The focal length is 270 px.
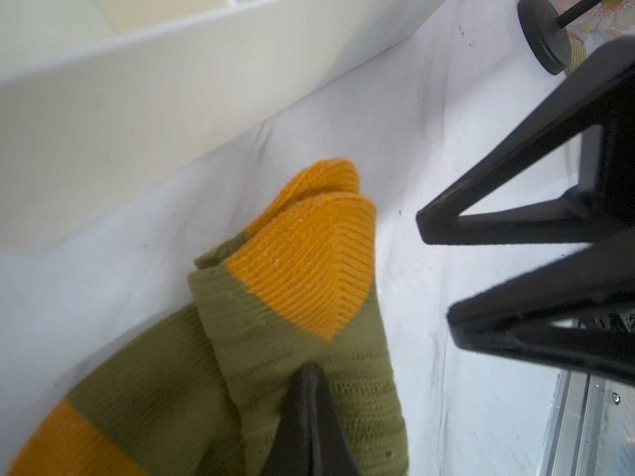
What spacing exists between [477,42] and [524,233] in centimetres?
28.0

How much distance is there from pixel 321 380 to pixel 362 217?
5.0 cm

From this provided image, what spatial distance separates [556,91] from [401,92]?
12.5 centimetres

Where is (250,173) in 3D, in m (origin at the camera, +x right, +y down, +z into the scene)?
(-0.032, -0.029, 0.126)

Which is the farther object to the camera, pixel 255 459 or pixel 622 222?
pixel 622 222

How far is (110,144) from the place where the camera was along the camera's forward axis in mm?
63

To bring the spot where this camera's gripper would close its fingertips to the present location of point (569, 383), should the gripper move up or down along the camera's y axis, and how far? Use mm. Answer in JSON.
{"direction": "down", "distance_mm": 69}

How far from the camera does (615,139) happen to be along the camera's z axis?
0.285ft

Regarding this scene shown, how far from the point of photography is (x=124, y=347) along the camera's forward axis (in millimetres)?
86

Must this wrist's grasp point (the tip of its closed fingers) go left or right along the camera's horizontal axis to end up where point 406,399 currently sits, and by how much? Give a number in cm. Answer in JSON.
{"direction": "right", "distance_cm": 5.1}

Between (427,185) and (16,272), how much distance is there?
0.690 ft

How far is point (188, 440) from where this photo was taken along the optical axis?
0.280 feet

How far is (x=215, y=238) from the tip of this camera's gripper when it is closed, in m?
0.07

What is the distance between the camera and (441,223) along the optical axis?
10.8 centimetres

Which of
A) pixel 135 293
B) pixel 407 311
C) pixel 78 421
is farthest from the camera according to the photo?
pixel 407 311

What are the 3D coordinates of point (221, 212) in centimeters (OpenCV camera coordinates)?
(-4.2, -1.1, 11.5)

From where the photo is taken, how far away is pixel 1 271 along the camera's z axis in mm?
78

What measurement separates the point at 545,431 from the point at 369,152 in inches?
9.22

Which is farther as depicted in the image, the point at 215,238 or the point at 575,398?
the point at 575,398

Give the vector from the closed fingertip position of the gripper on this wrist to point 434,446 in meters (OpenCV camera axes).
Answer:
(0.068, 0.058, 0.056)

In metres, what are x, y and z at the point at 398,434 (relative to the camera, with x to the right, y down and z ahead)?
(0.026, 0.059, 0.088)

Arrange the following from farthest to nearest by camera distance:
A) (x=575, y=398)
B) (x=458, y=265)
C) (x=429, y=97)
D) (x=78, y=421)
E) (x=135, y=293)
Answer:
(x=575, y=398), (x=429, y=97), (x=458, y=265), (x=135, y=293), (x=78, y=421)

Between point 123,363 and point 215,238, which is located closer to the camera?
point 123,363

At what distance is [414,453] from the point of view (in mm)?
143

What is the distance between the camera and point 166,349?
0.285ft

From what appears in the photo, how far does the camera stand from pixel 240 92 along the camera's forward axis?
0.09 m

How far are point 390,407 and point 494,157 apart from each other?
8.7cm
